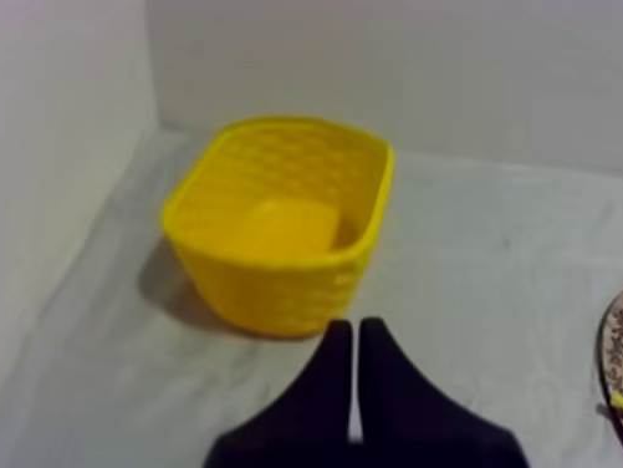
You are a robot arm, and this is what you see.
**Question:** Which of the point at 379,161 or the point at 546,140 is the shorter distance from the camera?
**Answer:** point at 379,161

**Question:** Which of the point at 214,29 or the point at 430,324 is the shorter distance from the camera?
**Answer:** point at 430,324

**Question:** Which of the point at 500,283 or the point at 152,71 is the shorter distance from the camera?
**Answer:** point at 500,283

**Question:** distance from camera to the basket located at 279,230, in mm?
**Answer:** 566

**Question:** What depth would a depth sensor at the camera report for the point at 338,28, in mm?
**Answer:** 611

